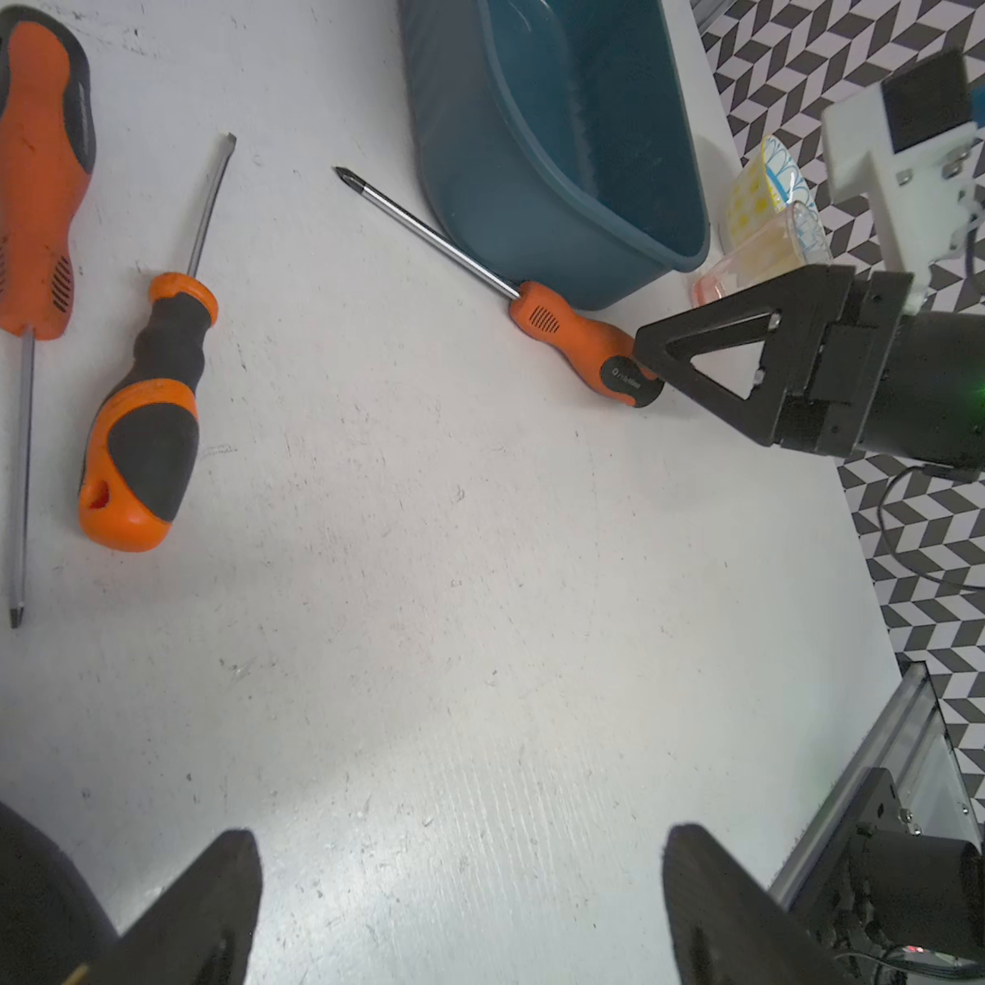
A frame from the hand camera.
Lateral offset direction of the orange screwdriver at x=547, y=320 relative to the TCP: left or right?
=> Going by the photo, right.
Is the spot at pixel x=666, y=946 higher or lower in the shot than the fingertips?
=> In the shot, the spot at pixel x=666, y=946 appears lower than the fingertips.
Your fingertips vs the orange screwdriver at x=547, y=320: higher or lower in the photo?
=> In the photo, the fingertips appear lower than the orange screwdriver at x=547, y=320.
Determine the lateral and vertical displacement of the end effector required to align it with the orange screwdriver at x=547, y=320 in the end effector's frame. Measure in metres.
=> It's 0.064 metres right and 0.044 metres up.
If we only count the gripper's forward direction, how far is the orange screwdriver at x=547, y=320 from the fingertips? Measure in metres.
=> 0.233 metres ahead.
